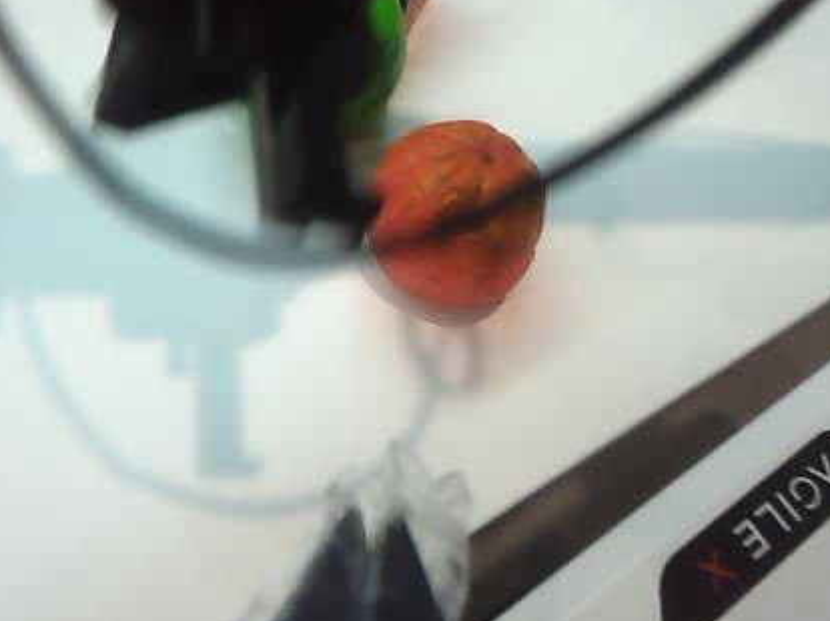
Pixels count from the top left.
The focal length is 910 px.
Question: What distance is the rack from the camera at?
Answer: I can't spot any rack.

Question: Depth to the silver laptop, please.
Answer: The camera can't see the silver laptop from here.

